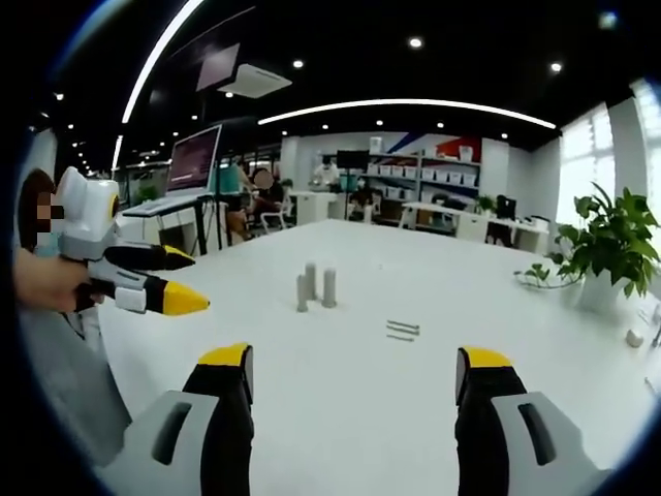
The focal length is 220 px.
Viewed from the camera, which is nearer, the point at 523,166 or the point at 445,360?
the point at 445,360

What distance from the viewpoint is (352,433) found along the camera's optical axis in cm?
15.2

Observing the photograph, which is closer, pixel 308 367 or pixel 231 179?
pixel 308 367

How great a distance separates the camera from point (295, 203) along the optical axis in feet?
12.438

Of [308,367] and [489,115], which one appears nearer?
[308,367]

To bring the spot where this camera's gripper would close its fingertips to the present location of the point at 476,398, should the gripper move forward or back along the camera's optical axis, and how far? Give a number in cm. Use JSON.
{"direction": "back", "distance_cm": 4.6}

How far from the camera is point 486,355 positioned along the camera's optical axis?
0.112 metres

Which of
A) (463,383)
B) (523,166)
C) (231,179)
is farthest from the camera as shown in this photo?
(523,166)

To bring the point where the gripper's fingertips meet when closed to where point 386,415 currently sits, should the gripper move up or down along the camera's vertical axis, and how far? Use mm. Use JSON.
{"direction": "down", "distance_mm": 102}

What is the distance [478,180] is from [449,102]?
2115mm

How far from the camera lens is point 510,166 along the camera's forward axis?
152.05 inches

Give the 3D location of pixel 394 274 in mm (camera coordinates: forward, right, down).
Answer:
(532, 122, 54)

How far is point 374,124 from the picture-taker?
4960 mm

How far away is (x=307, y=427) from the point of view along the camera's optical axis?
0.509 ft

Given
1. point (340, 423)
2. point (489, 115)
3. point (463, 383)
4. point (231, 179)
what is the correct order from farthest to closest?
point (489, 115) → point (231, 179) → point (340, 423) → point (463, 383)

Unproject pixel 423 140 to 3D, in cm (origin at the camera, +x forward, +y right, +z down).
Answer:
(470.0, 196.9, -279.5)

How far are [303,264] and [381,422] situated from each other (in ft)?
1.458

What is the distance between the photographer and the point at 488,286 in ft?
1.545

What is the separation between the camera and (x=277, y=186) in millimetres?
2503

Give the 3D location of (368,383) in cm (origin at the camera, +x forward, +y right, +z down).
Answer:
(21.5, 2.6, 14.8)

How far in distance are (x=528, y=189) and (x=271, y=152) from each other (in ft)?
22.968

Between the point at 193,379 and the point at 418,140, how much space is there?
5.807 metres

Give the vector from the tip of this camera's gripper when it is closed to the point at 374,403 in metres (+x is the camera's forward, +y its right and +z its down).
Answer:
(0.063, 0.027, 0.096)

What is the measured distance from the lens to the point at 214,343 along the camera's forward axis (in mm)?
246

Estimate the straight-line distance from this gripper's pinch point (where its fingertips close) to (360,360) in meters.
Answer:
0.148

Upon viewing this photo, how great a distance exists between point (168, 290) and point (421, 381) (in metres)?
0.279

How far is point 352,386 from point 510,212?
3.844 metres
